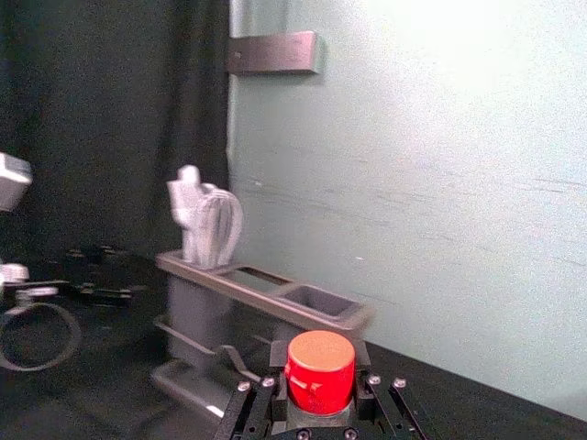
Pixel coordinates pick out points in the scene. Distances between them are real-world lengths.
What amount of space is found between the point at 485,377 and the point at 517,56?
0.65m

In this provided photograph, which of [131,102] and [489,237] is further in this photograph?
[131,102]

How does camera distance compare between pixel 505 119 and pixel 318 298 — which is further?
pixel 505 119

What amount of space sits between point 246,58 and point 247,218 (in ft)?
1.42

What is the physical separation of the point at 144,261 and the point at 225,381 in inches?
15.12

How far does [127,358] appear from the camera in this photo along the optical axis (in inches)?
17.80

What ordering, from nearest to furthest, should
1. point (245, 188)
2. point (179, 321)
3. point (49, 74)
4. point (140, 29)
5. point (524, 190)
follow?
point (179, 321)
point (524, 190)
point (49, 74)
point (140, 29)
point (245, 188)

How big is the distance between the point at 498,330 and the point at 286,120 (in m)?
0.68

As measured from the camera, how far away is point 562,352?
2.236 feet

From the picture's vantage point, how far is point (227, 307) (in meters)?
0.40

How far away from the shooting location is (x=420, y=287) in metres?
0.81

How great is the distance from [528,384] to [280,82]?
2.882 feet

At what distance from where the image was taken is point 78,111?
0.80m

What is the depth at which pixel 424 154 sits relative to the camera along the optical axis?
766mm

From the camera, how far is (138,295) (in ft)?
1.98

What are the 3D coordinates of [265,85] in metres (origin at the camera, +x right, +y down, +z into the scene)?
(-0.072, -0.355, 0.947)

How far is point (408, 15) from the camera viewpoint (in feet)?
2.44

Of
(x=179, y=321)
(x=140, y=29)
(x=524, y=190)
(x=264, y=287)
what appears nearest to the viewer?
(x=264, y=287)

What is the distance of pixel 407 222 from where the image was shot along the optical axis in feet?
2.65

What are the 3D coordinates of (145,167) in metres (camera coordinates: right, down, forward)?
(-0.380, -0.138, 0.926)

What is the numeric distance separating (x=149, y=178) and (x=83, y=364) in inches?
23.39

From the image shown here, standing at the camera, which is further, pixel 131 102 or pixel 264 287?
pixel 131 102

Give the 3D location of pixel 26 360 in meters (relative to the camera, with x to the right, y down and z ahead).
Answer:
(-0.322, 0.169, 0.432)
